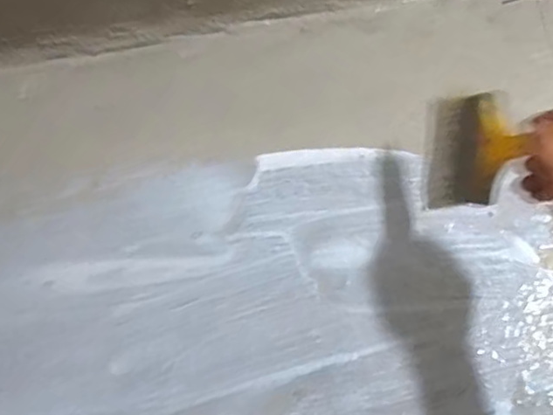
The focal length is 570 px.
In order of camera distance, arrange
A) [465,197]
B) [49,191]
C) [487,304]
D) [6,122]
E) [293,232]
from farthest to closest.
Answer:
1. [6,122]
2. [49,191]
3. [293,232]
4. [487,304]
5. [465,197]

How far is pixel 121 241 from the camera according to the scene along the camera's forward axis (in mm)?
673

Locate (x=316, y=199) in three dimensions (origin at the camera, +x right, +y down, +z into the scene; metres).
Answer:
(0.046, -0.009, 0.647)

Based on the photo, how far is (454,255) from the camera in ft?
1.963

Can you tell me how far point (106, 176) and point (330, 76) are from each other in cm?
30.2

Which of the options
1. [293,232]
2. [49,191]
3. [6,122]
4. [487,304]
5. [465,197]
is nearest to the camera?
[465,197]

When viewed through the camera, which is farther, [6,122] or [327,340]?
[6,122]

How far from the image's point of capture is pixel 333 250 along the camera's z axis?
62.4 cm

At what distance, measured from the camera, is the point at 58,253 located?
68.0cm

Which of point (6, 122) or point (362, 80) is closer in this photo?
point (362, 80)

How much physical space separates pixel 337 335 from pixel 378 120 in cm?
25.5

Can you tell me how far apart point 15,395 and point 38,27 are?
44.6cm

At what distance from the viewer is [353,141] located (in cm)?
67.1

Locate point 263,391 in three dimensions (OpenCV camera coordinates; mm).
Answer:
(-13, 189, 585)

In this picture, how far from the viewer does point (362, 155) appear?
0.659 metres

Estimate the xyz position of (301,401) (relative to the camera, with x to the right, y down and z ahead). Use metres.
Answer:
(0.026, 0.196, 0.573)

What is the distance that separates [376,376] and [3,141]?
1.879 feet

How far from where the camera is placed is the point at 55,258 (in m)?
0.678

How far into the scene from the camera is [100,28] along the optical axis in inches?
29.36

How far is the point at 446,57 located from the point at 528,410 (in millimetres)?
407

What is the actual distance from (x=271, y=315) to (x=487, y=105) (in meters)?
0.308

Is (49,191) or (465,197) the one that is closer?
(465,197)

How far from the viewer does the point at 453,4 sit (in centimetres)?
71.2
